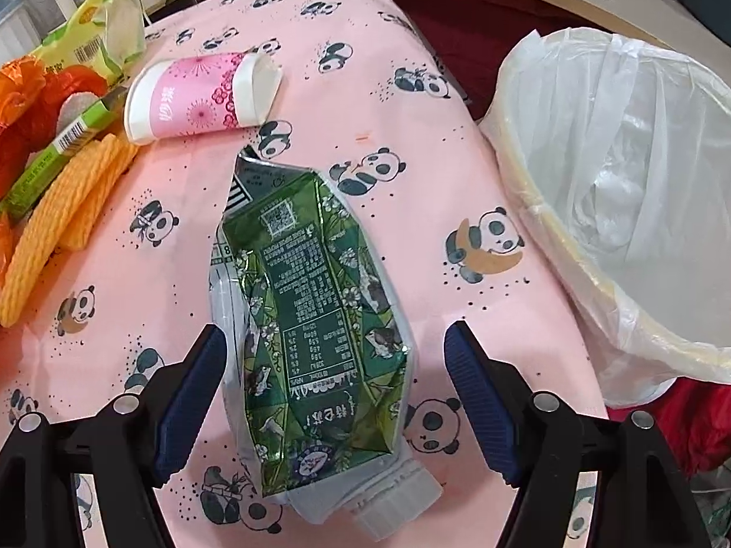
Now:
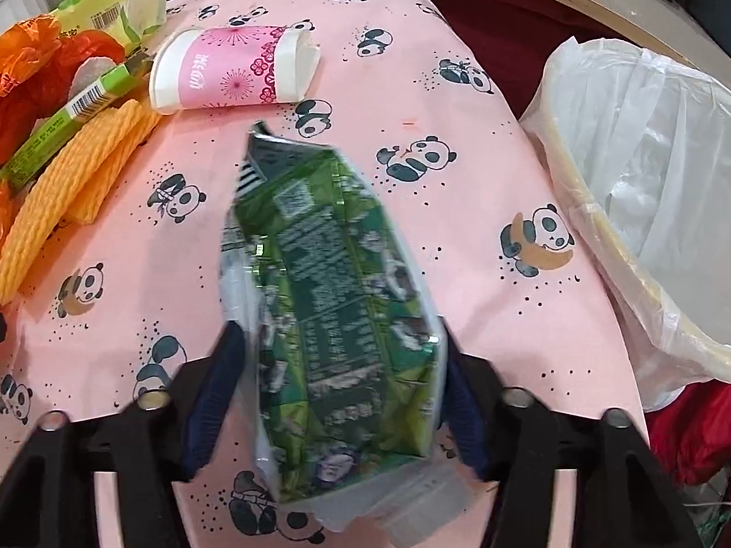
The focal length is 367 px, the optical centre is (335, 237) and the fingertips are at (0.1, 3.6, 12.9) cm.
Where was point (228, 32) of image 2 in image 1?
[193, 62]
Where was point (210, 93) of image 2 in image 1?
[178, 123]
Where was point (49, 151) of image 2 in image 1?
[42, 184]
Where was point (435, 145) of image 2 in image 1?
[386, 157]
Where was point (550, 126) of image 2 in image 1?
[502, 128]
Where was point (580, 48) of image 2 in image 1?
[542, 41]
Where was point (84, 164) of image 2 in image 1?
[71, 197]
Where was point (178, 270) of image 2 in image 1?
[155, 289]
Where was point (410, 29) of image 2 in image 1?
[370, 39]
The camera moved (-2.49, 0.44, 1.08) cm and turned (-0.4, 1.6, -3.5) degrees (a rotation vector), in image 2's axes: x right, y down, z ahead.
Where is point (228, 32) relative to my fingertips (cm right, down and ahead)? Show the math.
Same point in image 1: (193, 62)
Lens distortion: too large to triangulate
Estimated depth ≈ 18.7 cm
Right of the camera ≈ -6.4 cm
Down from the camera ≈ -12.2 cm
Offset = (right, down, depth) − fingertips = (-6.4, -12.2, 18.7) − (0.1, 3.6, 12.9) = (-6.5, -15.8, 5.8) cm
Is that point where the fingertips would close? no
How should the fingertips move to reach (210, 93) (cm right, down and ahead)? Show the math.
Same point in image 1: (178, 123)
Lens distortion: too large to triangulate
Estimated depth ≈ 17.9 cm
Right of the camera ≈ -6.8 cm
Down from the camera ≈ -7.8 cm
Offset = (right, down, depth) − fingertips = (-6.8, -7.8, 17.9) − (0.1, 3.6, 12.9) = (-6.9, -11.4, 5.0) cm
Is that point where the fingertips would close? no
